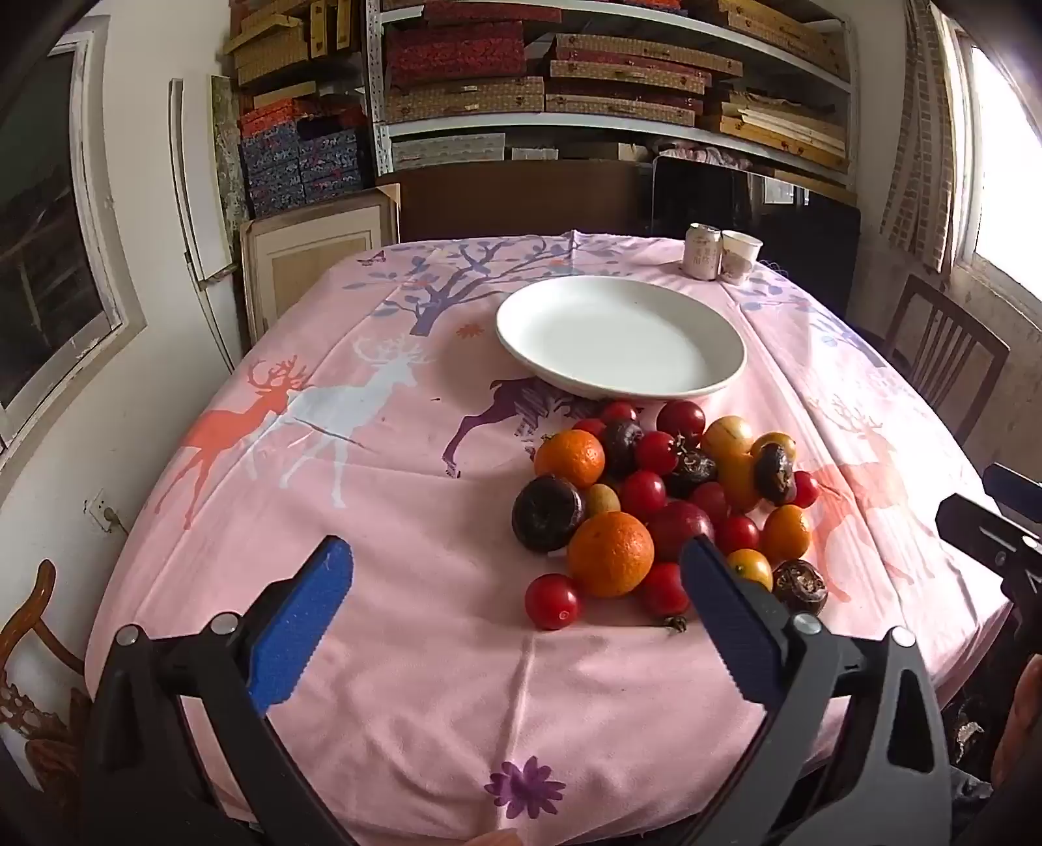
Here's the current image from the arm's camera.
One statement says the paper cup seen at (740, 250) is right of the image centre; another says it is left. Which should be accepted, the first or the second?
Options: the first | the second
the first
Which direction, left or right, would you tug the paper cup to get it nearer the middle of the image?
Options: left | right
left
